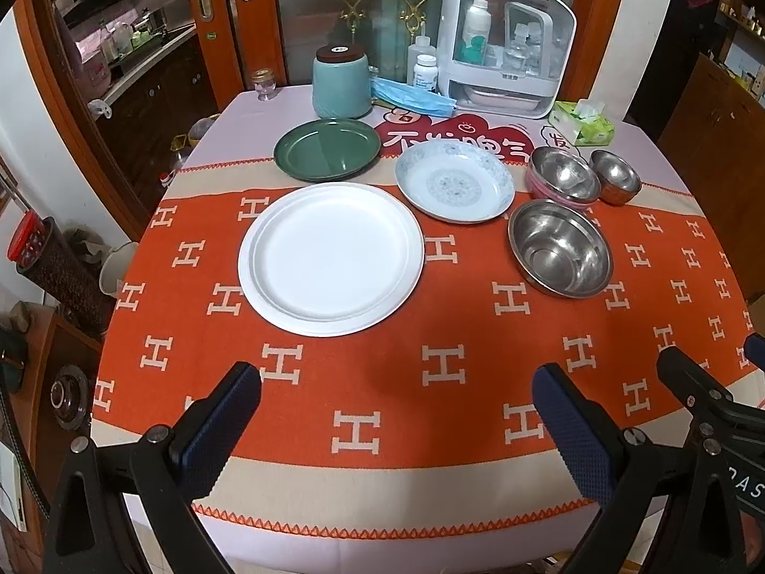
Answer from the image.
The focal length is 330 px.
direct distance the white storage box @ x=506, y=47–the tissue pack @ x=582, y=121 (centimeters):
22
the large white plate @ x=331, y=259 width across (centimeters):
23
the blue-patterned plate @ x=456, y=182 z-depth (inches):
19
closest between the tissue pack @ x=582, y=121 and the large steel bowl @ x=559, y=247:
large steel bowl
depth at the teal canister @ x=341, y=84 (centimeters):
51
